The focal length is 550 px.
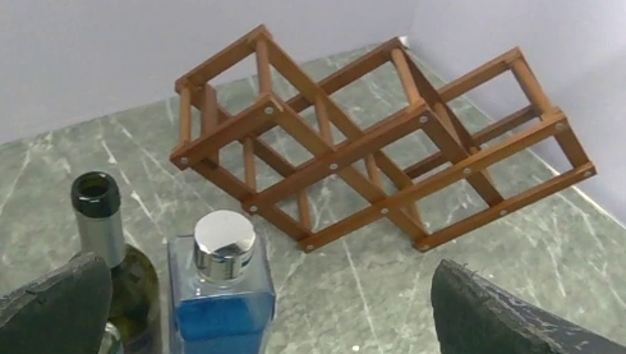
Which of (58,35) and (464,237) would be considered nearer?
(58,35)

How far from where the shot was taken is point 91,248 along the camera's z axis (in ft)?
1.152

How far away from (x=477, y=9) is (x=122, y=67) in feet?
2.005

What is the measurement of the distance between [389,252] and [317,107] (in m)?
0.220

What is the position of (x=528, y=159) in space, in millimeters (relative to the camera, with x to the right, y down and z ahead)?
(350, -28, 913)

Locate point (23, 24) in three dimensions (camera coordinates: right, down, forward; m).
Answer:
(-0.348, -0.182, 0.652)

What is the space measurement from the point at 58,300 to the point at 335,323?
21.36 inches

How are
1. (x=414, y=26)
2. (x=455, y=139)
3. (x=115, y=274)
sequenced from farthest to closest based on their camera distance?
(x=414, y=26) → (x=455, y=139) → (x=115, y=274)

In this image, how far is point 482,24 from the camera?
990 millimetres

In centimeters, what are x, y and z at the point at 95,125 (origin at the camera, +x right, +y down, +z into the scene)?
(-31.3, -7.3, 78.2)

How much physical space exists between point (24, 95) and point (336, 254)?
0.457 m

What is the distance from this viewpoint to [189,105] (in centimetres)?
59.5

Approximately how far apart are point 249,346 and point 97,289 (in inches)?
8.73

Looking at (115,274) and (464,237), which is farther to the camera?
(464,237)

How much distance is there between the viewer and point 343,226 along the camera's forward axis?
0.661 m

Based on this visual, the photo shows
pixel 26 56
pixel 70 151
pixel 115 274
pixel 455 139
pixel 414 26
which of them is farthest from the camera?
pixel 414 26

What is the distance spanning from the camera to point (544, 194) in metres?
0.670

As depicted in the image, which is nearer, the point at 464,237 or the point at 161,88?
the point at 464,237

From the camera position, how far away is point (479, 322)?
0.111 metres

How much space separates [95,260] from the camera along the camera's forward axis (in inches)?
5.35

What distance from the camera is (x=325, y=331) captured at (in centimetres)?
62.0

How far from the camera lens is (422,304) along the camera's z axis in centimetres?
67.1

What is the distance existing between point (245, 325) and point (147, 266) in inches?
5.10
